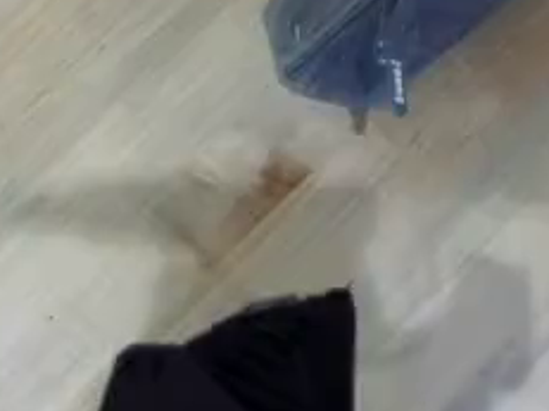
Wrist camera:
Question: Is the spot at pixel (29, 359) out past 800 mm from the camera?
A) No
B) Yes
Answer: A)

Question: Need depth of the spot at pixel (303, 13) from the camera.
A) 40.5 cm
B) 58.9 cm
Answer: A)

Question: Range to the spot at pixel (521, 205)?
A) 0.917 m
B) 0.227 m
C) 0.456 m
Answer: C)

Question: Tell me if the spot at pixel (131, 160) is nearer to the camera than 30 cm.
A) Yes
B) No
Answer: B)

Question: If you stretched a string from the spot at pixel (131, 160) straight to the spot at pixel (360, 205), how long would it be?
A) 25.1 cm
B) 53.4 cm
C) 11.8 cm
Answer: C)

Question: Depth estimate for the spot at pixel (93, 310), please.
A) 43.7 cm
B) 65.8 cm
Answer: A)

